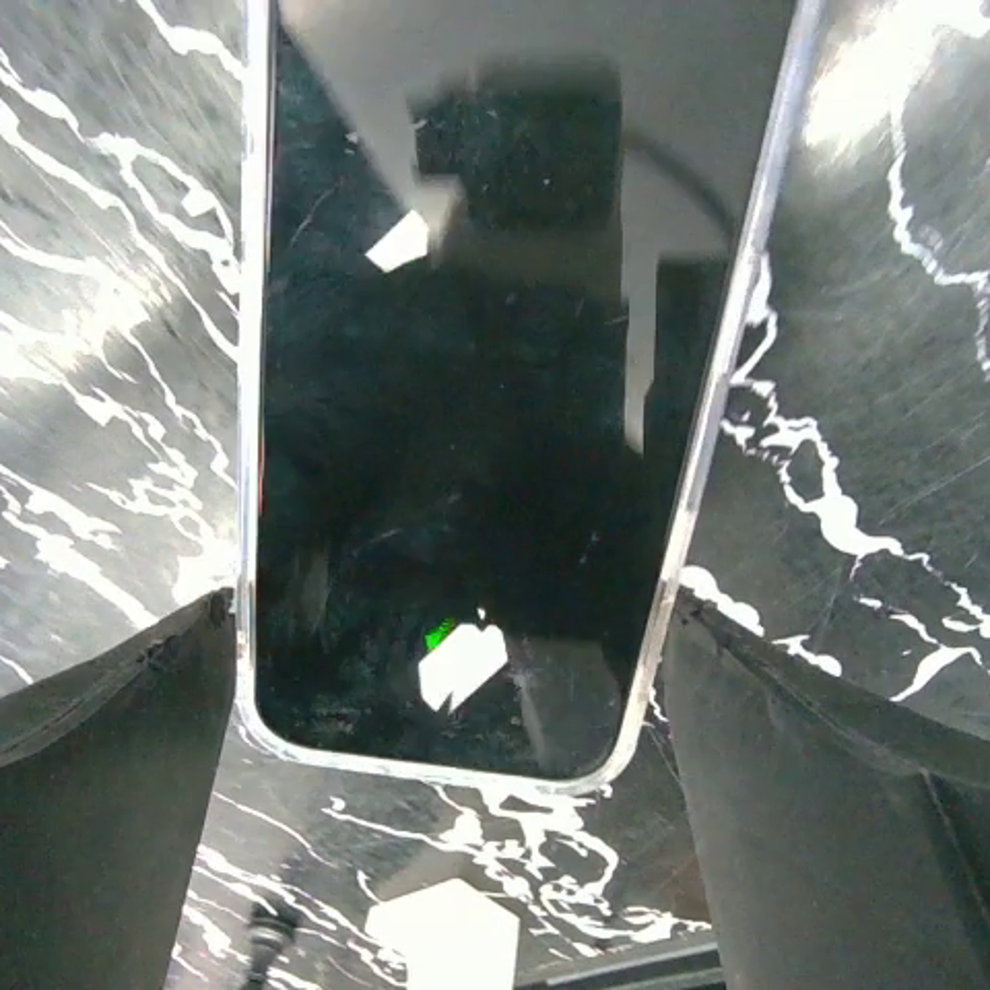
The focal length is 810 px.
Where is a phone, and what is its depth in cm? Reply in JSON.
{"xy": [508, 201], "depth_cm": 13.4}
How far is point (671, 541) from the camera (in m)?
0.16
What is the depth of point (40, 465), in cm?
19.4
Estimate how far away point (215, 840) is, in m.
0.30
